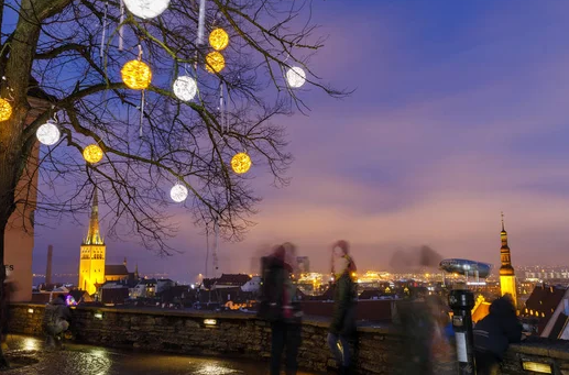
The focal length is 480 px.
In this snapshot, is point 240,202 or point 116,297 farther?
point 116,297

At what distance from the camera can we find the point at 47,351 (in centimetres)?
918

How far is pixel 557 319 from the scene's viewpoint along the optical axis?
128 feet

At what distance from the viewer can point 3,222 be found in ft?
25.6

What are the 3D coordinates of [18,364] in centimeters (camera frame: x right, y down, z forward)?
(-459, 305, 820)

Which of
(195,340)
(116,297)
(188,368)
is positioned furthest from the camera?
(116,297)

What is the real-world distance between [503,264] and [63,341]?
65816 millimetres

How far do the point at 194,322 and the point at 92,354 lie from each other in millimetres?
1931

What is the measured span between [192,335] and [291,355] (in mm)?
3931

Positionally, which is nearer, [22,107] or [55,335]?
[22,107]

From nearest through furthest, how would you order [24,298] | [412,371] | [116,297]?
[412,371]
[24,298]
[116,297]

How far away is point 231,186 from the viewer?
10174mm

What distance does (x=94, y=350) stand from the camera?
9424 millimetres

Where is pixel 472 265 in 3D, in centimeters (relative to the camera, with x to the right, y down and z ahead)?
(602, 250, 1540)

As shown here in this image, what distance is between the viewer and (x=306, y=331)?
7.48 m

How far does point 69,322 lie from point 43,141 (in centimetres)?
524

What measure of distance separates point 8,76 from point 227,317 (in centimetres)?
551

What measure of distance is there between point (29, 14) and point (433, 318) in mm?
7357

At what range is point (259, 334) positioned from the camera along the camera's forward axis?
27.2ft

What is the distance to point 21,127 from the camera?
787 cm

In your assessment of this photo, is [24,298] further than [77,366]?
Yes

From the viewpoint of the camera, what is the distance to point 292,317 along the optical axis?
223 inches

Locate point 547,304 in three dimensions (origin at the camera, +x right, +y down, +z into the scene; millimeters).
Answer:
(27192, 12063, 49886)
